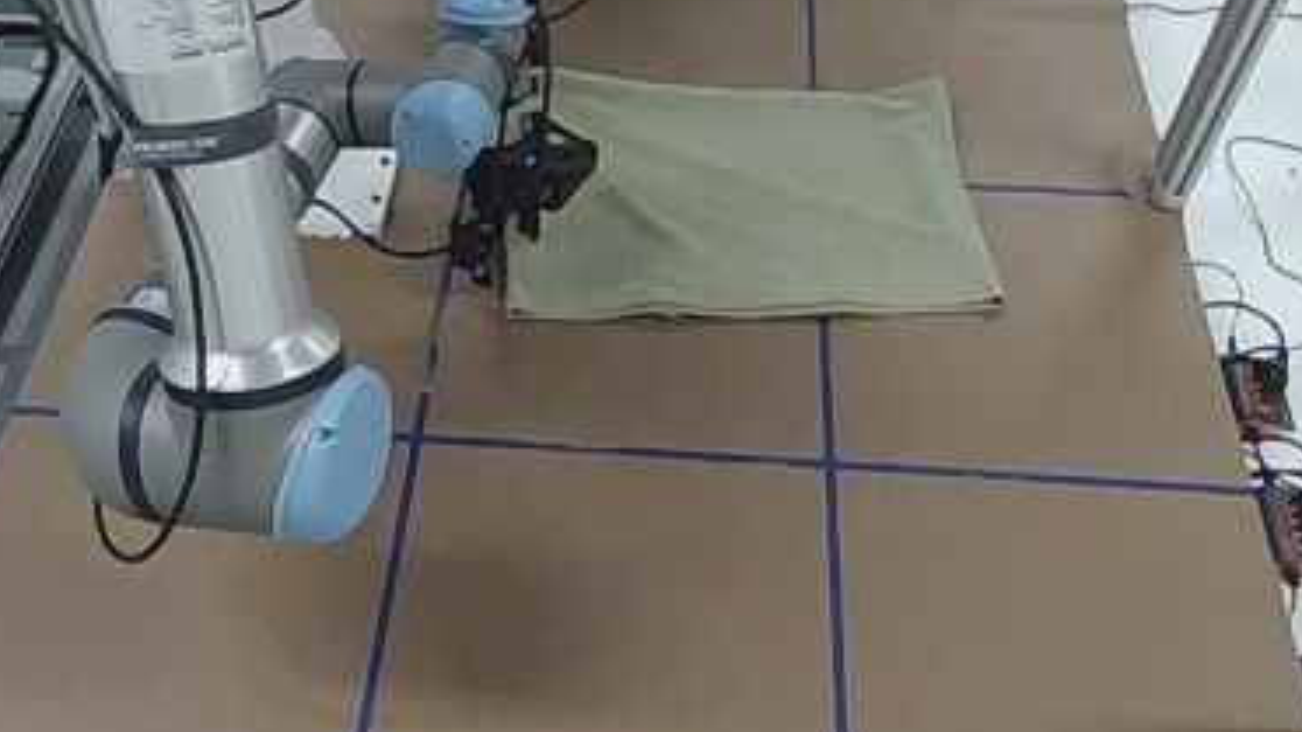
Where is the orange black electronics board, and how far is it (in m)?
(1296, 509), 1.279 m
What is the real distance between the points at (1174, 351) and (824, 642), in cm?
51.1
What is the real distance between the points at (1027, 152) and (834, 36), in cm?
29.7
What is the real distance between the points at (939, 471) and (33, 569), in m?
0.84
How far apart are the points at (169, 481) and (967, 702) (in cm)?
67.2
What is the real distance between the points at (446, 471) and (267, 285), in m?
0.47
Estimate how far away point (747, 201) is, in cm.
144.4
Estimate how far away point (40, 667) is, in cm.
110.9
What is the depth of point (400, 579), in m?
1.16
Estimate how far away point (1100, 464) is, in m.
1.24
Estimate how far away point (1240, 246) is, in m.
1.55
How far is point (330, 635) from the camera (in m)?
1.13
